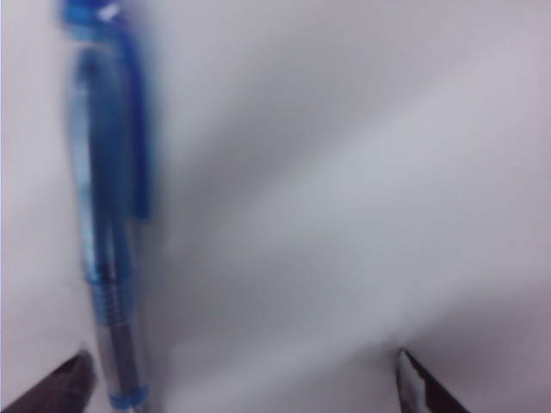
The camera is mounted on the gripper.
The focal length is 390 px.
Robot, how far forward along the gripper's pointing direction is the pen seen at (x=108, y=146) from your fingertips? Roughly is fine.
2cm
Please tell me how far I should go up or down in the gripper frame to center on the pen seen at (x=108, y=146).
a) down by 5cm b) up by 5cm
b
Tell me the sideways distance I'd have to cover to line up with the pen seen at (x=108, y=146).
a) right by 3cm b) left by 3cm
b
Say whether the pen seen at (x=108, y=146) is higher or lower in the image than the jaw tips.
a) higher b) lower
a
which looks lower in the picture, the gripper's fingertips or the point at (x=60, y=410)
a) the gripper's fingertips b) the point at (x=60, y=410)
b
